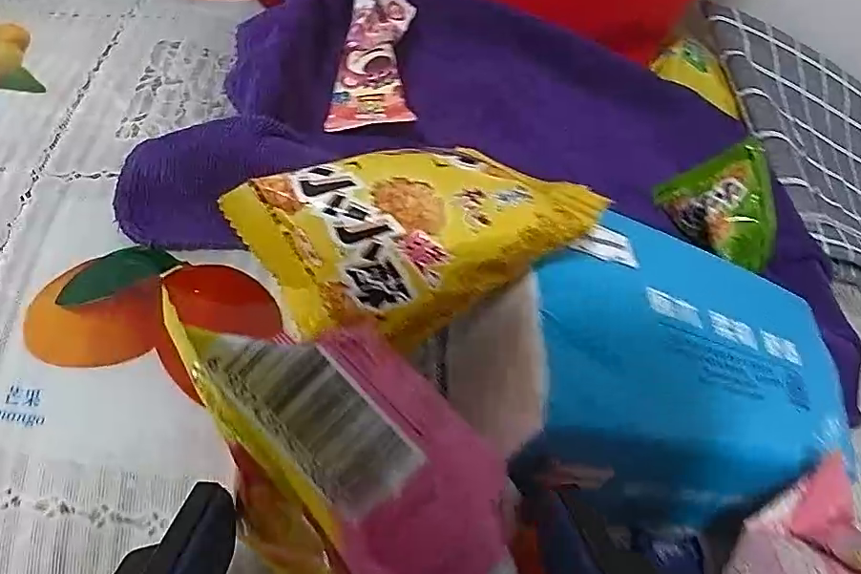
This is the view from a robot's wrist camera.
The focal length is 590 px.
- To centre the blue tissue pack in the photo, should the camera be panned right or left?
(A) left
(B) right
- B
- A robot computes the horizontal offset from the yellow packet at x=399, y=243 to the blue tissue pack in image pixels, with x increasing rightward. Is that offset negative or positive?
(A) positive
(B) negative
- A
- If pixel size alone were used to judge real size, would that method underestimate or overestimate the blue tissue pack relative to the barcode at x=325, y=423?
(A) underestimate
(B) overestimate
- A
